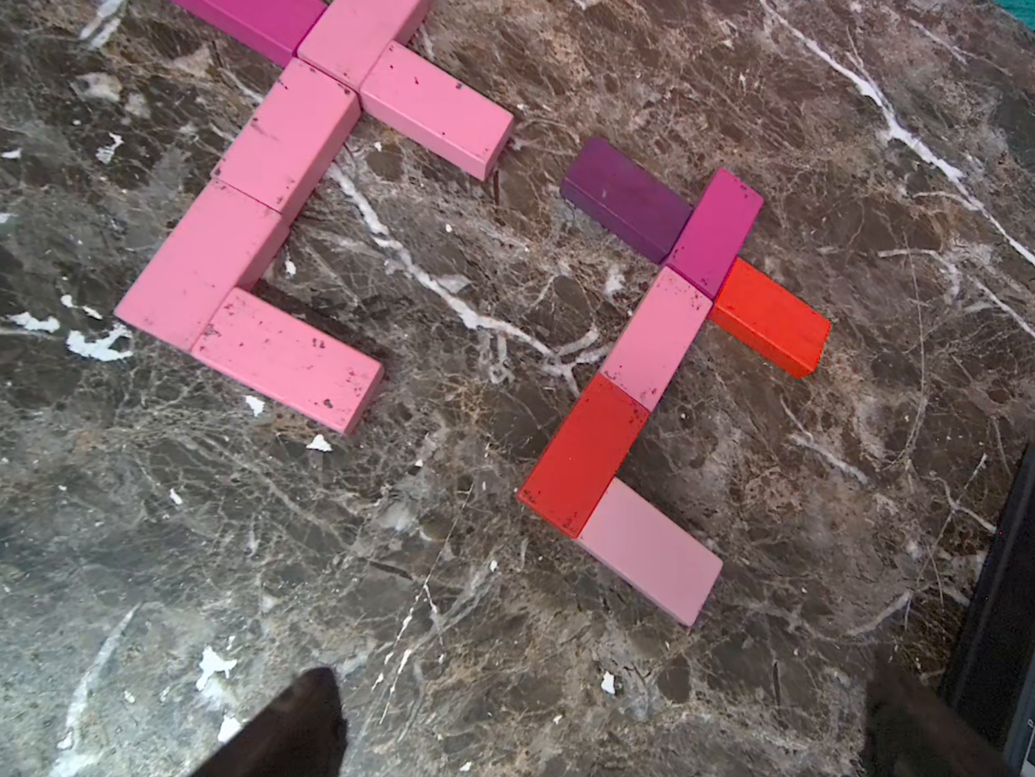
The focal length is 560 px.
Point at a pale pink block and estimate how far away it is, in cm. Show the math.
Position in the image: (642, 546)
Edges: (595, 508), (707, 596)
Apparent span = √((707 - 595)² + (596 - 508)²) = 142 px
Actual span ≈ 6.0 cm
Distance = focal length · actual span / apparent span = 560 · 6.0 / 142 = 23.7 cm
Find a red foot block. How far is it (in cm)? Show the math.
Position in the image: (587, 450)
Edges: (545, 518), (625, 394)
Apparent span = √((625 - 545)² + (518 - 394)²) = 148 px
Actual span ≈ 6.0 cm
Distance = focal length · actual span / apparent span = 560 · 6.0 / 148 = 22.7 cm
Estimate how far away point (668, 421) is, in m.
0.266
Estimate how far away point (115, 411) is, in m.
0.207
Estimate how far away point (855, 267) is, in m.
0.314
